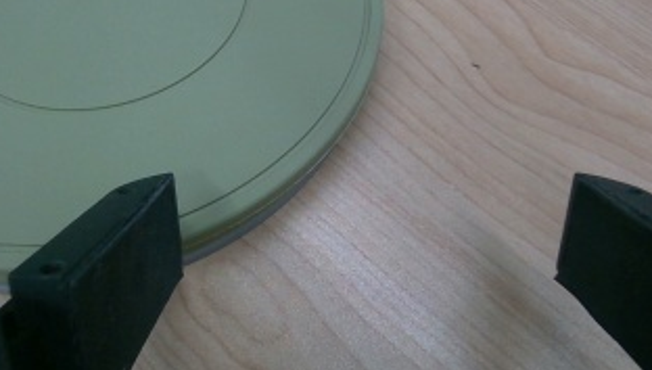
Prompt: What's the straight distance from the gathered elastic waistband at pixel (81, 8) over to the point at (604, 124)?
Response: No gathered elastic waistband in view.

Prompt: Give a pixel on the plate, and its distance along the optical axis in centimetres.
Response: (101, 72), 12 cm

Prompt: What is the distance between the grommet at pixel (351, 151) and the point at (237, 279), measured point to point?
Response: Can't see any grommet.

